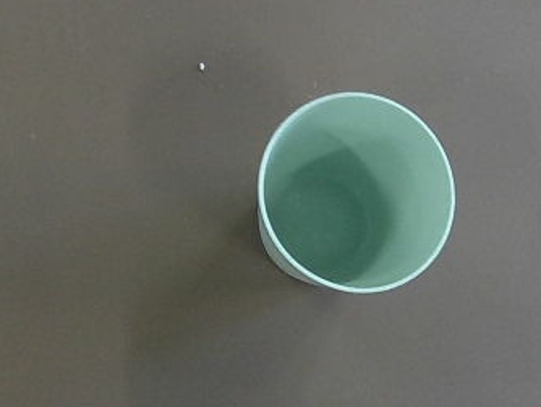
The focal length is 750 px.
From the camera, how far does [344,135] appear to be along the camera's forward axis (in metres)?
0.32

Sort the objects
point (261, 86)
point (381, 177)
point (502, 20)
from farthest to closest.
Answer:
point (502, 20)
point (261, 86)
point (381, 177)

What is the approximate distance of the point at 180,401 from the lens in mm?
335

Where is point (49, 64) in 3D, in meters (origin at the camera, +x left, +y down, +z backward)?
(0.100, -0.063, -0.357)

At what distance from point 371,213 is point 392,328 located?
0.184 ft

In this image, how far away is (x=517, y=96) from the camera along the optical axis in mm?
386

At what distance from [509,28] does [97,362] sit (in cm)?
26.4

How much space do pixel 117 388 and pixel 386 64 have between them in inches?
7.95

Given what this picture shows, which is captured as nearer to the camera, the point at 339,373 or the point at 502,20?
the point at 339,373

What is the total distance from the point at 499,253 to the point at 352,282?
0.292 feet

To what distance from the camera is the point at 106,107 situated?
35.7 centimetres

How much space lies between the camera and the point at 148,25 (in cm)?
36.7

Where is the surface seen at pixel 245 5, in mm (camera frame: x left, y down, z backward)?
(12, -96, -375)

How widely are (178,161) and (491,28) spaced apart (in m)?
0.18

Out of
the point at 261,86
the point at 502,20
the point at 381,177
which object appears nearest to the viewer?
the point at 381,177

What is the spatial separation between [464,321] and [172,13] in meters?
0.20

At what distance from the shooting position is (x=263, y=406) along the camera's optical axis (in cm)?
33.9

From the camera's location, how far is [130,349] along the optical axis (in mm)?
337

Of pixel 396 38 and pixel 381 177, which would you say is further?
pixel 396 38

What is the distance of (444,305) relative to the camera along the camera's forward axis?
14.16 inches

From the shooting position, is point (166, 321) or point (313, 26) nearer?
point (166, 321)

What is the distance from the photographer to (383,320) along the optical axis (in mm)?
354

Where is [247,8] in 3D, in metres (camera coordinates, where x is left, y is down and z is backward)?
(0.011, -0.094, -0.375)
